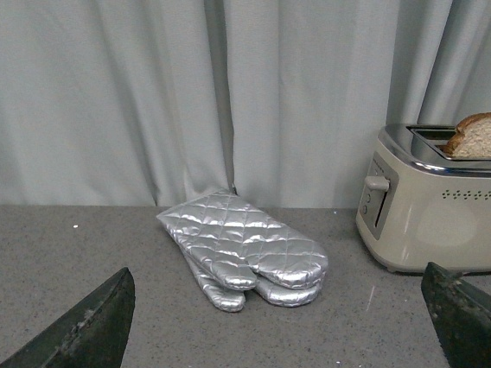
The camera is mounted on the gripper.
Is the toaster at pixel x=436, y=207 left or right of the robot hand? -> Right.
Need depth of the toaster at pixel x=436, y=207 from the camera. Give it in cm. No need to be exact. -> Around 44 centimetres.
